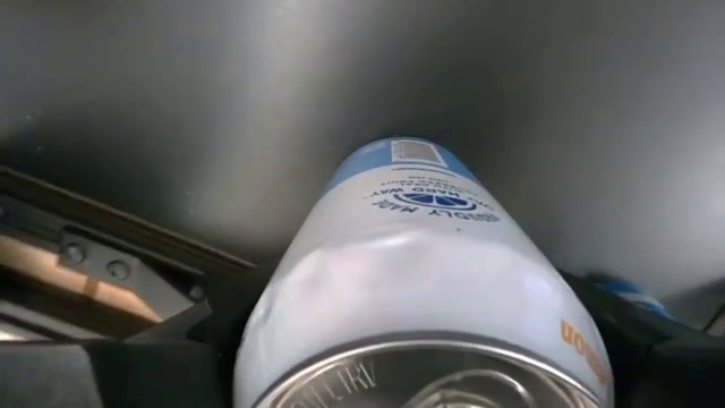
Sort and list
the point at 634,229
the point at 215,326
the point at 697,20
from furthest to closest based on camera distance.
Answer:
the point at 634,229, the point at 697,20, the point at 215,326

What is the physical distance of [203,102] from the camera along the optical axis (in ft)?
0.47

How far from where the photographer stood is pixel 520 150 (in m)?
0.14

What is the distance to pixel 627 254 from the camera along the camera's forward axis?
15.5cm

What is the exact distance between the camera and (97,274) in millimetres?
140

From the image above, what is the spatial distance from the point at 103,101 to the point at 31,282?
77 millimetres

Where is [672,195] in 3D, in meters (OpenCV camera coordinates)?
(0.123, -0.005, 0.146)

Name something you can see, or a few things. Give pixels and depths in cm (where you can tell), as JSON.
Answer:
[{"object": "wooden rail", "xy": [48, 265], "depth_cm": 14.1}, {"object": "white-and-blue can", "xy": [409, 261]}]

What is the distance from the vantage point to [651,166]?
14.3 cm

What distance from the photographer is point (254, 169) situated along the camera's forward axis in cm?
15.0

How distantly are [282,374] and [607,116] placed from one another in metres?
0.15

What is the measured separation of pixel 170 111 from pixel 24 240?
0.07 m

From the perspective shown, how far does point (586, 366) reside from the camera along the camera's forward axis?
0.176ft

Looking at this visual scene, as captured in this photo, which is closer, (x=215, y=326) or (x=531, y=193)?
(x=215, y=326)

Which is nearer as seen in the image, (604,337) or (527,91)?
(604,337)

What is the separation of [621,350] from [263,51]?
138 mm

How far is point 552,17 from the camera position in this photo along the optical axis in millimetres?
129

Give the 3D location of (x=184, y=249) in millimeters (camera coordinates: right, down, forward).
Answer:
(-74, 17, 149)
